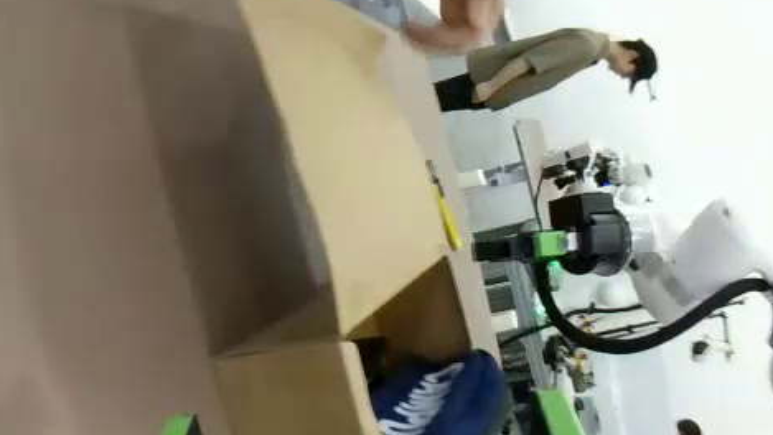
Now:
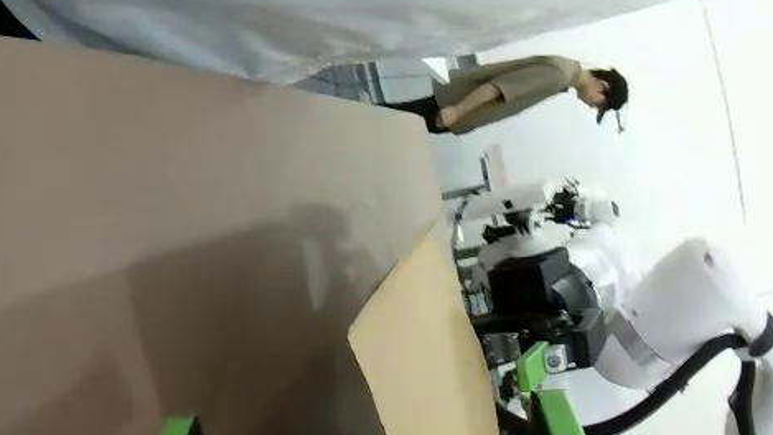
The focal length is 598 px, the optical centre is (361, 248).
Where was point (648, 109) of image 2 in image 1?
[679, 79]
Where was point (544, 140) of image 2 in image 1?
[580, 114]
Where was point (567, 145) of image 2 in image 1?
[602, 118]
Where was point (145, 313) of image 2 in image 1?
[129, 30]
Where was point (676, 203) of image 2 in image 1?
[712, 171]
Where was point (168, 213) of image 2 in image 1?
out of view
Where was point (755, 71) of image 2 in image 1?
out of view
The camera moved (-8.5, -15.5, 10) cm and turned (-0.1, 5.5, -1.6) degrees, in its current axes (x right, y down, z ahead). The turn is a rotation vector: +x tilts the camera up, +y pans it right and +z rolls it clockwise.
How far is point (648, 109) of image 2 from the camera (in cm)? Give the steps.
Same point in image 1: (679, 79)
Lens distortion: too large to triangulate
Estimated depth ≈ 343.2 cm
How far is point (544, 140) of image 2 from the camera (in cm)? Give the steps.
Same point in image 1: (580, 114)
Lens distortion: too large to triangulate
Estimated depth ≈ 367.0 cm
